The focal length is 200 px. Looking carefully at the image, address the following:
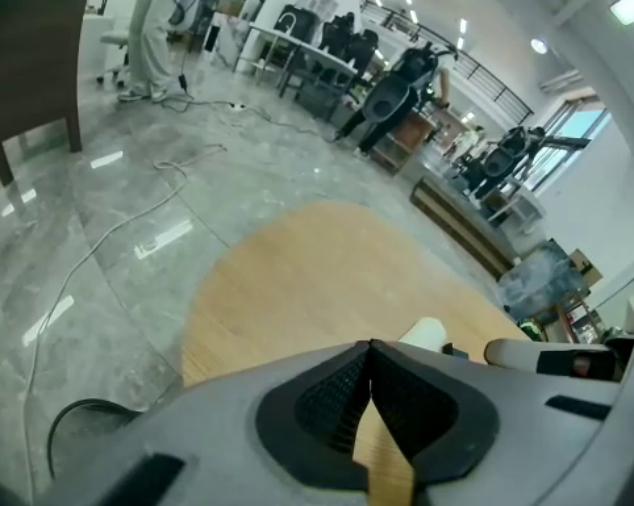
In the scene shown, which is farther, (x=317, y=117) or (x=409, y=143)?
(x=317, y=117)

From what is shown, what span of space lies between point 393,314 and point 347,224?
0.580ft

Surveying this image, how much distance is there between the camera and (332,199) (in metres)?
1.245

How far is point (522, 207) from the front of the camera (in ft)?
5.924

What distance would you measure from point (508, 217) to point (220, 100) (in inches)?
173.09

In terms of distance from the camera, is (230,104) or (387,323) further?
(230,104)

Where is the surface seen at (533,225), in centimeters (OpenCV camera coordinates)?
(298.2, -37.0, 175.9)

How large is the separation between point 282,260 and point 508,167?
302.8 centimetres

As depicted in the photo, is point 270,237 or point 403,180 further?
point 403,180

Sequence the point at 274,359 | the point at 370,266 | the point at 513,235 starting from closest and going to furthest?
the point at 274,359 < the point at 370,266 < the point at 513,235

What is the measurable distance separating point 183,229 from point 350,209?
654mm

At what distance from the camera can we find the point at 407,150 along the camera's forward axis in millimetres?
1902

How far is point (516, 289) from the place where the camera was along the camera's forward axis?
4.388 feet

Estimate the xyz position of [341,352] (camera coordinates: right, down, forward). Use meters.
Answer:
(0.010, 0.050, 0.094)

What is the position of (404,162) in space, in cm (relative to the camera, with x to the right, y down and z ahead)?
(99.6, -108.5, 206.0)

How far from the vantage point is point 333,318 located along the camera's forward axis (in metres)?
0.229

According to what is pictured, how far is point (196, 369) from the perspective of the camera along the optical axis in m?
0.151

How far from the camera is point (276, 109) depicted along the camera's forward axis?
190.6 centimetres

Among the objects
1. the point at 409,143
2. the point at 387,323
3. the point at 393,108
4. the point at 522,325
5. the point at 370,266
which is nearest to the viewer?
the point at 387,323

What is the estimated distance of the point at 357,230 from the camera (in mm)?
353

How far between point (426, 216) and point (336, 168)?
1058mm

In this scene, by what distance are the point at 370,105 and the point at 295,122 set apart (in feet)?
2.650

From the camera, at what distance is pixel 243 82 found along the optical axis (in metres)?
2.139
